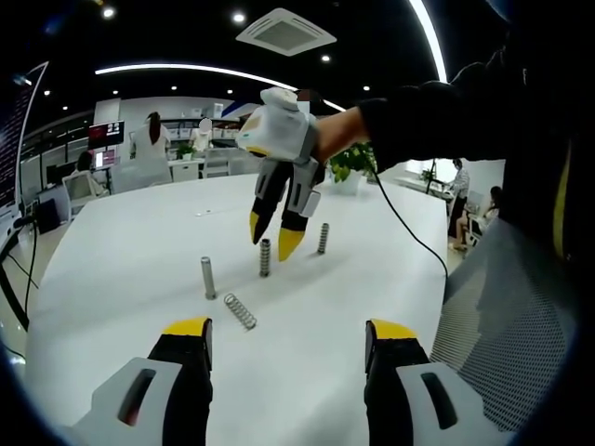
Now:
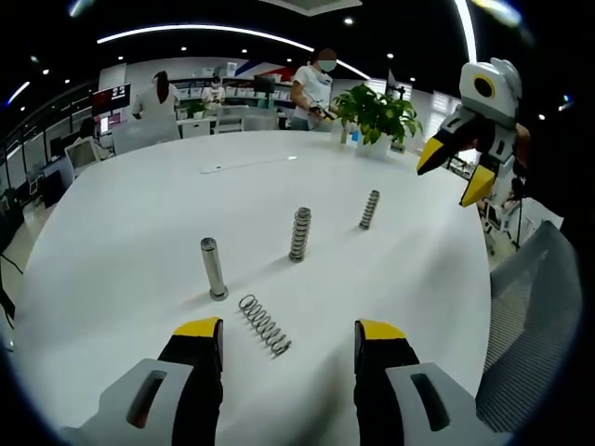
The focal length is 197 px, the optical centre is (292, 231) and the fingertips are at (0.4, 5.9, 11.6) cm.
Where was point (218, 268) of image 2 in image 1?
[211, 278]
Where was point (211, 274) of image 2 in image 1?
[207, 281]
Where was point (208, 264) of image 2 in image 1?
[205, 273]
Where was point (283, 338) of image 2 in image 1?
[252, 319]
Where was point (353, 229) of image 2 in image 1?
[313, 254]
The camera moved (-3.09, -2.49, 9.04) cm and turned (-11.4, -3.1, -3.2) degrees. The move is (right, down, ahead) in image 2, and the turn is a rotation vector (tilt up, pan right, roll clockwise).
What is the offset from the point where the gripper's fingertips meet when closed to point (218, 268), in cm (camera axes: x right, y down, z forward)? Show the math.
Same point in image 1: (211, 278)
Lens distortion: small
With the camera's turn undone = (211, 278) rotated by (11.4, 3.1, 3.2) degrees = (224, 233)
Shift in y = 233 - 268 = -35 px
Pixels from centre = 233 - 231 = 2 px
Depth = (focal length * move down - pixels from centre * move ahead) / shift = (197 * (-2.49) - 2 * 9.04) / (-35) = (-490.53 - 18.08) / (-35) = -508.61 / (-35) = 14.5 cm
Right of the camera: about -5.9 cm
Down from the camera: about 2.9 cm
From the fingertips = (right, down, depth) - fingertips = (-5.9, 2.9, 14.5) - (0.4, 5.9, 11.6) = (-6.3, -3.0, 2.9) cm
Between the fingers? no
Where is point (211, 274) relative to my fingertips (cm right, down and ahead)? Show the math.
Same point in image 1: (207, 281)
Lens distortion: small
With the camera's turn undone = (207, 281) rotated by (11.4, 3.1, 3.2) degrees = (220, 236)
Shift in y = 236 - 274 = -38 px
Pixels from centre = 236 - 231 = 5 px
Depth = (focal length * move down - pixels from centre * move ahead) / shift = (197 * (-2.49) - 5 * 9.04) / (-38) = (-490.53 - 45.2) / (-38) = -535.73 / (-38) = 14.1 cm
Right of the camera: about -6.3 cm
Down from the camera: about 3.3 cm
From the fingertips = (right, down, depth) - fingertips = (-6.3, 3.3, 14.1) - (0.4, 5.9, 11.6) = (-6.7, -2.6, 2.5) cm
Between the fingers? no
